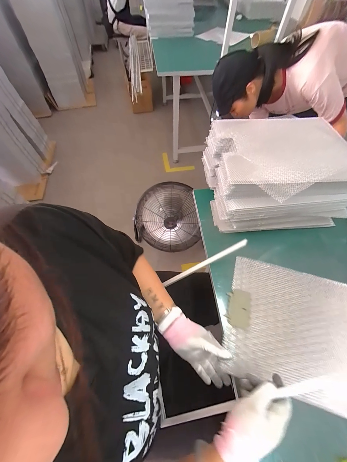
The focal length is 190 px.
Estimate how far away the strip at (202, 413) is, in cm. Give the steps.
Endpoints: (161, 420), (231, 408)
Physical size ≈ 13.9 cm
Size in the image = √((231 - 161)² + (420 - 408)²) = 71 px
Distance = focal length · physical size / size in the image = 190 · 13.9 / 71 = 37.2 cm
